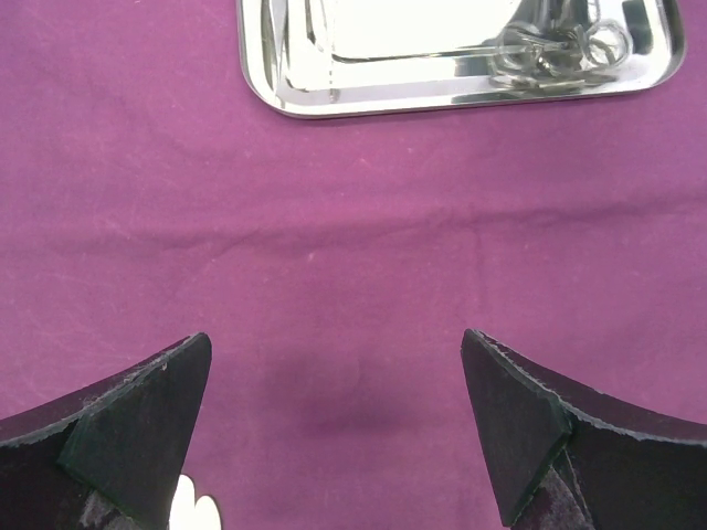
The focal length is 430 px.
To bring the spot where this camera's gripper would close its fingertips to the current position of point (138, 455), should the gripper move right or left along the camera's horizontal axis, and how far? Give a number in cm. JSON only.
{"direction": "left", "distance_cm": 4.3}

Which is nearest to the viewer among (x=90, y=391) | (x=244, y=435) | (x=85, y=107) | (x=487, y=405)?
(x=90, y=391)

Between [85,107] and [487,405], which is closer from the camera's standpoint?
[487,405]

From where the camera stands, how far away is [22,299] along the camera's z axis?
20.6cm

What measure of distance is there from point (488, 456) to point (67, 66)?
274 millimetres

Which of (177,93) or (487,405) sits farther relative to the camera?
(177,93)

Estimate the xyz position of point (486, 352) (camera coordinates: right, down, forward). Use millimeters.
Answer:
(36, 24, 124)

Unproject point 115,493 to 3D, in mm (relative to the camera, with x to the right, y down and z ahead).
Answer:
(-51, 46, 88)

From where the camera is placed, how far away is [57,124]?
0.729ft

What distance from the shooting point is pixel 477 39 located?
0.240 metres

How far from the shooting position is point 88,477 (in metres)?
0.079

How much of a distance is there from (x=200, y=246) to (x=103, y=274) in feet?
0.160

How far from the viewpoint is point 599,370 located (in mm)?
213

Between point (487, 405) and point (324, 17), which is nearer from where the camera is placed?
point (487, 405)

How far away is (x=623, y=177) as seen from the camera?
0.231 metres

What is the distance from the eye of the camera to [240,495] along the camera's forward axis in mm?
196

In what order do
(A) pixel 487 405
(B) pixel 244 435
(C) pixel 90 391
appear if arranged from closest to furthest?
(C) pixel 90 391 → (A) pixel 487 405 → (B) pixel 244 435

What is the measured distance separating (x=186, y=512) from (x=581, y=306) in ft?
0.701

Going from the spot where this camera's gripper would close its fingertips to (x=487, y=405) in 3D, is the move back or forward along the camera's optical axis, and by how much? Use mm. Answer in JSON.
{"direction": "back", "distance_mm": 25}

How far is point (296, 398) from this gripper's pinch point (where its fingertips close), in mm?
71

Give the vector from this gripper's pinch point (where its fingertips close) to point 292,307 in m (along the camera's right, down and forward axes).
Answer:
(-0.025, -0.005, 0.063)

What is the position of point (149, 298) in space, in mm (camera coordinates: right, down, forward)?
(-103, 15, 209)

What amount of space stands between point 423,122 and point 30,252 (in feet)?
0.690

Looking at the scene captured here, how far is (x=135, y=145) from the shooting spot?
222 millimetres

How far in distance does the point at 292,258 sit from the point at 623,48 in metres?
0.221

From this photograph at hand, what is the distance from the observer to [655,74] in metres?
0.239

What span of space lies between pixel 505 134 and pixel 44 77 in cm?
24.8
